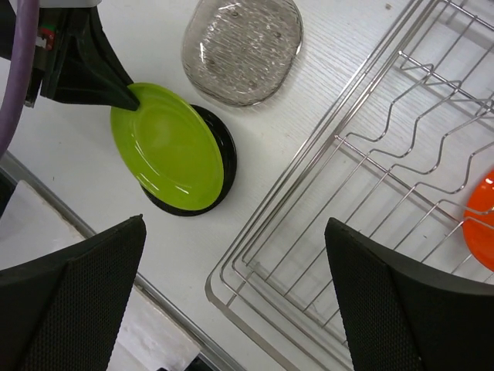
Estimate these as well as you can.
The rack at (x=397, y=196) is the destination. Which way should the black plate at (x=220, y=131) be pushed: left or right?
right
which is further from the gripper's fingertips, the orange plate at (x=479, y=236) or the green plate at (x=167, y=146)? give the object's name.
the orange plate
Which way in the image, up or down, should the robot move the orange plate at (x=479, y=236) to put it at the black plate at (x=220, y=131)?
up
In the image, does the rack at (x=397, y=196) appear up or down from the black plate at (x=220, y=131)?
down
